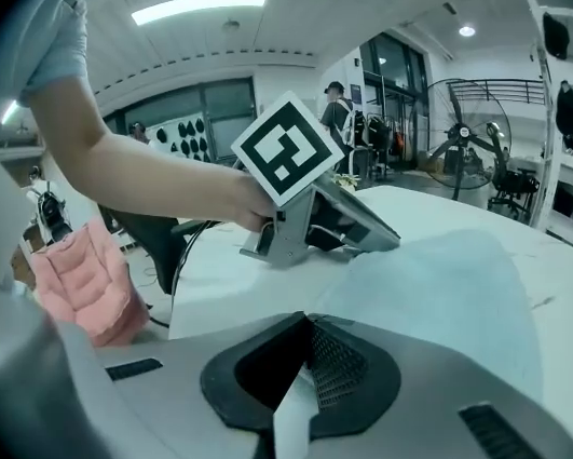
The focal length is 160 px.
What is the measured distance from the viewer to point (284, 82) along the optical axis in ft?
7.838

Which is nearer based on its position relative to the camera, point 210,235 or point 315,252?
point 315,252

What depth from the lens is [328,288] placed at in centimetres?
16.6

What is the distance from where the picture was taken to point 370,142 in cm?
315.9

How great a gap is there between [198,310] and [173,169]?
0.157 metres

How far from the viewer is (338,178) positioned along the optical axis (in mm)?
429

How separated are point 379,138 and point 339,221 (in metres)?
4.000

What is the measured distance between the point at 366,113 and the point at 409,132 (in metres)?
1.968

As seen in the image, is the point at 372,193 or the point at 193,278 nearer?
the point at 193,278

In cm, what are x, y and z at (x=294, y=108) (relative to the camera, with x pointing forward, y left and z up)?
(10.7, -0.4, 9.0)

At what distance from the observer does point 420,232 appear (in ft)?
0.766

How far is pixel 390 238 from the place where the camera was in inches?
5.93

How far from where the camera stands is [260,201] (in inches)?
6.31

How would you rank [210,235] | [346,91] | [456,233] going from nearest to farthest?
[456,233]
[210,235]
[346,91]

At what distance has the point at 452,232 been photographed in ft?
0.692

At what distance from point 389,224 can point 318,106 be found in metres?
2.993

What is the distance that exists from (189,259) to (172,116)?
139.04 inches

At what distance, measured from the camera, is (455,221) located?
243 mm

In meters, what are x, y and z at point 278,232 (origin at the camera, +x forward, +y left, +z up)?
(0.157, 0.007, -0.003)

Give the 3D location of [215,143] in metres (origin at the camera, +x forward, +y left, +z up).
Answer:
(2.749, 1.331, 1.578)

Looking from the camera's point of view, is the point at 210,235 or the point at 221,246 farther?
the point at 210,235

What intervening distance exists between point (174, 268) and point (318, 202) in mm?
784

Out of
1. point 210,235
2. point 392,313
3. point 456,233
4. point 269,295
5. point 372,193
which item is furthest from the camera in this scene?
point 372,193
